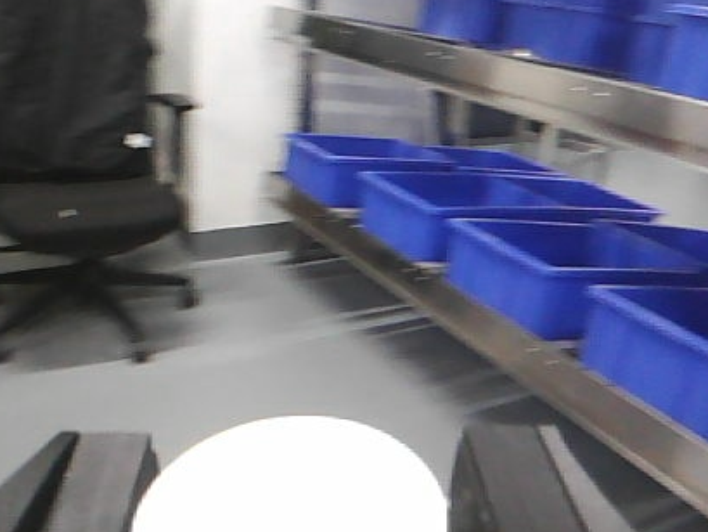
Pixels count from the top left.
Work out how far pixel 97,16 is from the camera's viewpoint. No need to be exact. 220 cm
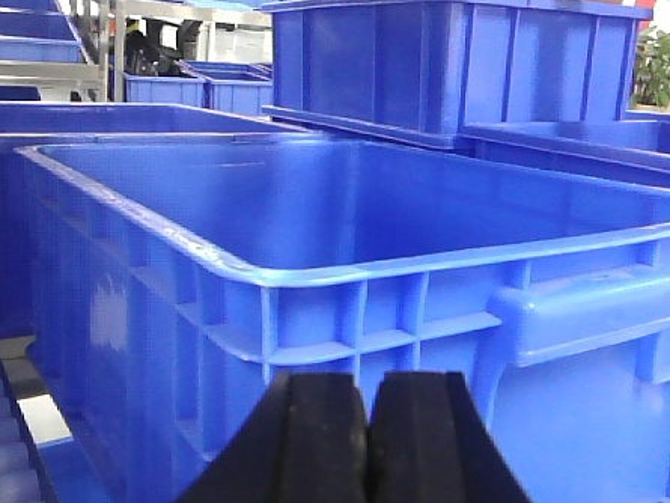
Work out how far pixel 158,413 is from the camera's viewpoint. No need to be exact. 33 cm
